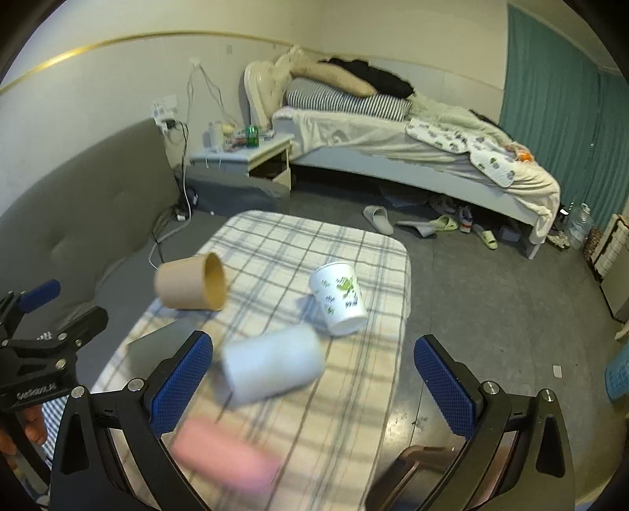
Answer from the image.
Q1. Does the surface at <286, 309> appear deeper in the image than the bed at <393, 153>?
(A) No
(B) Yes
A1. A

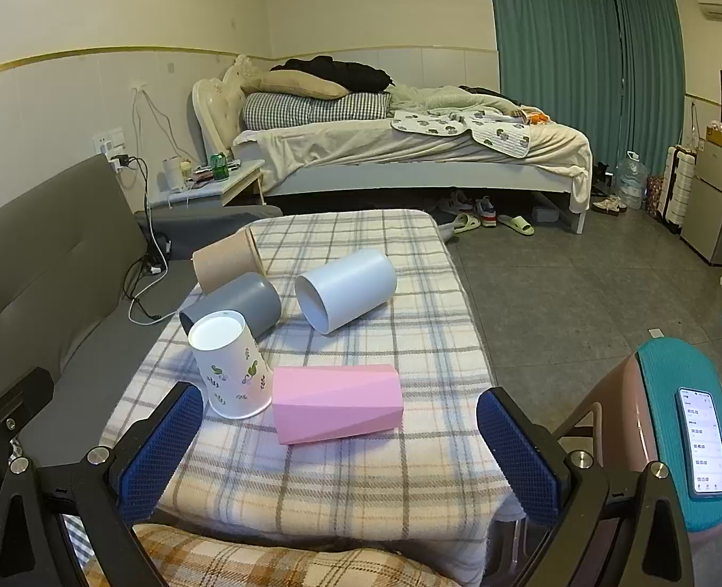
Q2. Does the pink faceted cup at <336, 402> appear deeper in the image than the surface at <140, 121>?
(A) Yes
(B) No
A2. B

